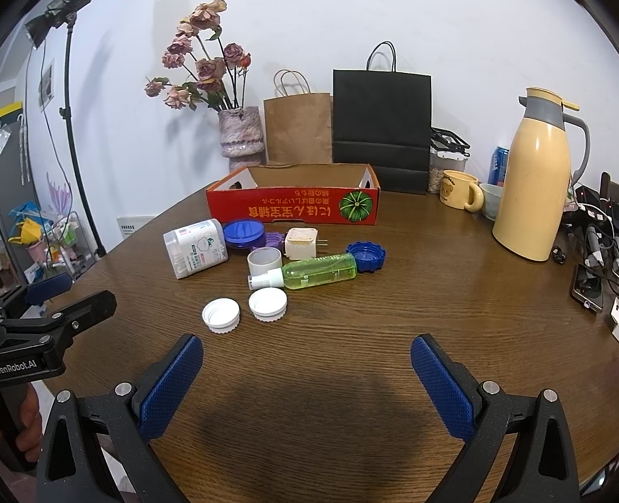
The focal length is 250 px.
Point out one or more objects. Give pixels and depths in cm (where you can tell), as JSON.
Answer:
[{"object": "purple notched cap", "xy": [273, 240], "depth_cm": 38.0}, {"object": "round blue lid", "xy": [243, 232], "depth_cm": 36.0}, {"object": "dark blue notched cap", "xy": [366, 257], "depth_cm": 32.1}, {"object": "cream plug adapter", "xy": [300, 242], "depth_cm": 33.9}, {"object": "short white plastic ring", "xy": [263, 262]}, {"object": "clear green plastic spray bottle", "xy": [319, 270]}]

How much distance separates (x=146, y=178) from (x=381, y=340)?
1125 millimetres

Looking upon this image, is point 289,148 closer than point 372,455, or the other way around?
point 372,455

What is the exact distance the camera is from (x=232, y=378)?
19.4 centimetres

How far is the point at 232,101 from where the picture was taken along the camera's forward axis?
0.669 metres

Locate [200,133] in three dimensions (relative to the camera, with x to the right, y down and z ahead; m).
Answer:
(-0.388, -0.426, 0.767)

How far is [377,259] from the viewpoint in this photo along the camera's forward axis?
0.311 meters

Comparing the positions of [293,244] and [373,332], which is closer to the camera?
[373,332]

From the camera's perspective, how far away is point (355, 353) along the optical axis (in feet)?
0.705

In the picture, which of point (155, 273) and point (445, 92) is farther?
point (445, 92)

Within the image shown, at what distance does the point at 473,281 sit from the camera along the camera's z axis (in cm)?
29.2

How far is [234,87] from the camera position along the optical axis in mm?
540

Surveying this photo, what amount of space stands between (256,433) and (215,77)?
2.299 ft

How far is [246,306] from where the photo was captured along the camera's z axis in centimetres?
27.5

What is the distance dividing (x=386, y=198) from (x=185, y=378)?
1.897 ft

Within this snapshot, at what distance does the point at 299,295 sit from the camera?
0.289 metres

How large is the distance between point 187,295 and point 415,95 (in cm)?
63.7

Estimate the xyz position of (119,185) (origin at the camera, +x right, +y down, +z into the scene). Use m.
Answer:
(-0.950, -0.343, 0.957)
